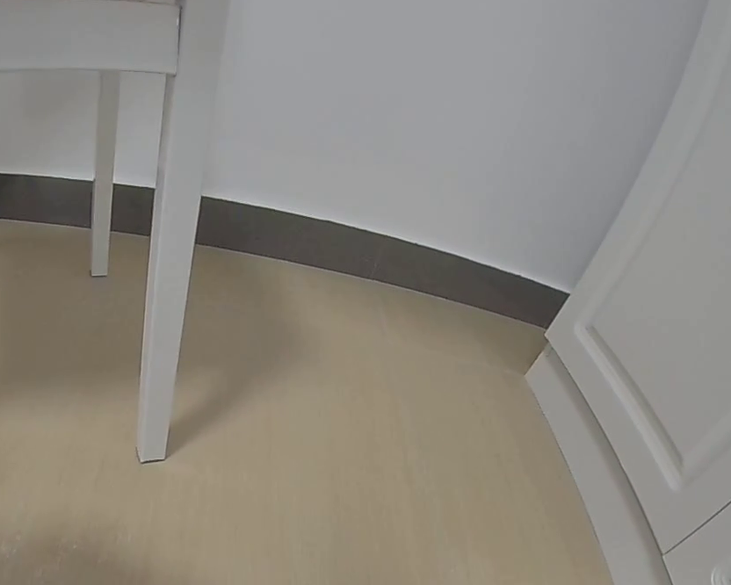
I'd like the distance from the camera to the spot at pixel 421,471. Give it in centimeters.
53.7 cm from the camera.

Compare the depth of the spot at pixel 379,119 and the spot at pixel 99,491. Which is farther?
the spot at pixel 379,119

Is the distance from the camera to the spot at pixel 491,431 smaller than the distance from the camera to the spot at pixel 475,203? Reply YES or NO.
YES

